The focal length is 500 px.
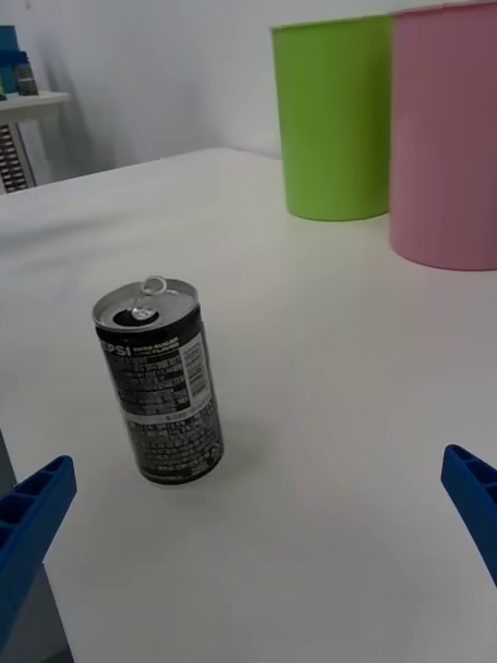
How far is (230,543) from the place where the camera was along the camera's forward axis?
23.9 cm

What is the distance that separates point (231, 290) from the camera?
1.583 ft

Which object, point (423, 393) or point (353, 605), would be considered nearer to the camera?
point (353, 605)

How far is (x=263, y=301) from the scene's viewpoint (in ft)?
1.492

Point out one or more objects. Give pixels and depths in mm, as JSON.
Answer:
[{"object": "lime green bin", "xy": [333, 121], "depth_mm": 564}, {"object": "aluminum can", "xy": [162, 383], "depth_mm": 240}, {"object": "pink bin", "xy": [474, 131], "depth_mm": 405}]

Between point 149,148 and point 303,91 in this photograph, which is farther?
point 149,148

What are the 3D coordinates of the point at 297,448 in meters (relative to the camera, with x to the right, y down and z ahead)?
(0.028, 0.068, 0.291)

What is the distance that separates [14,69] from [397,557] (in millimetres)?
1771

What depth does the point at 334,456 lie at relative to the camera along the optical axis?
281 mm

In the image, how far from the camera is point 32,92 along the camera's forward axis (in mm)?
1543

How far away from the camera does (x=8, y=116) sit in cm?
146.5

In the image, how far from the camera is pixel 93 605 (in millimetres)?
219

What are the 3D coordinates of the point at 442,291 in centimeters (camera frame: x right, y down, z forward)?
(17.2, -3.6, 43.8)

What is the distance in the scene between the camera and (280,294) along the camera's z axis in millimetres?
464

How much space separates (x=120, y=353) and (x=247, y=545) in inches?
4.33

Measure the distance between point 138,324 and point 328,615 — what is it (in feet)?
0.492

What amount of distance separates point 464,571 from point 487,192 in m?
0.332

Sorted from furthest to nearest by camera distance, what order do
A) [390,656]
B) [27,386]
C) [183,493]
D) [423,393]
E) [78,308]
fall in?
1. [78,308]
2. [27,386]
3. [423,393]
4. [183,493]
5. [390,656]
